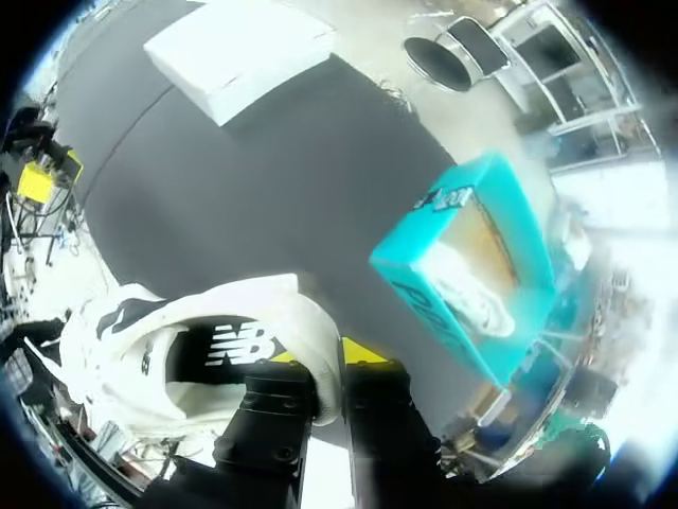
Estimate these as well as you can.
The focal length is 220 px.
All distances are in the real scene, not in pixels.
**Could you work out the distance between the point at (177, 168) and the point at (185, 183)?**
4 cm.

**At what distance from the camera does the point at (412, 232) appear?**
32 cm.

**The point at (185, 183) — depth?**
34 cm.

**Quick one: depth of the point at (249, 128)?**
35 cm.

**Estimate how far from the lens the point at (177, 168) is.**
33 cm.

**Estimate depth: the point at (521, 242).**
37 cm.

